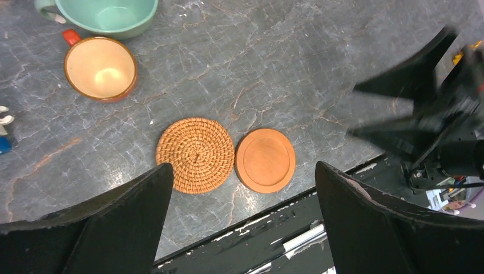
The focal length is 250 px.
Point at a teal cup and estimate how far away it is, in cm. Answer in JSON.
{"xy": [116, 19], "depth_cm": 29.6}
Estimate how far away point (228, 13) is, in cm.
34.9
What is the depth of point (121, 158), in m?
0.29
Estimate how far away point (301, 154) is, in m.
0.37
